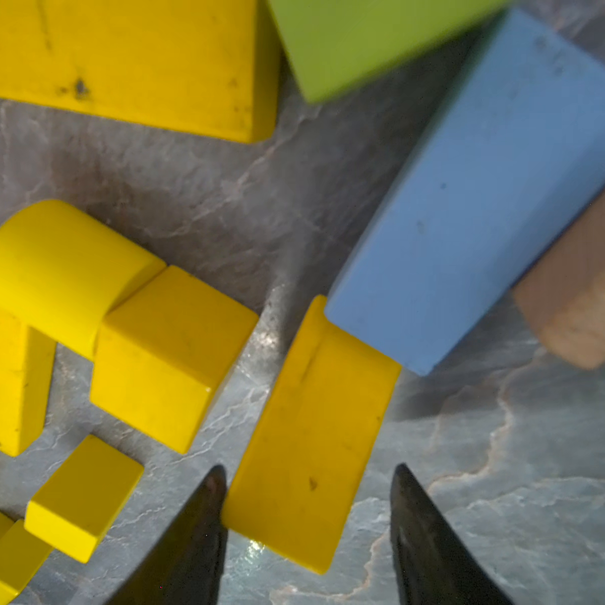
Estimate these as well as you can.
Is the claim 'the blue block at (494, 189) is not on the right side of the photo' correct?
(a) yes
(b) no
-> (b) no
With x increasing toward the image's left edge, which of the blue block at (494, 189) or the flat yellow block at (312, 435) has the smaller x?
(a) the blue block
(b) the flat yellow block
-> (a) the blue block
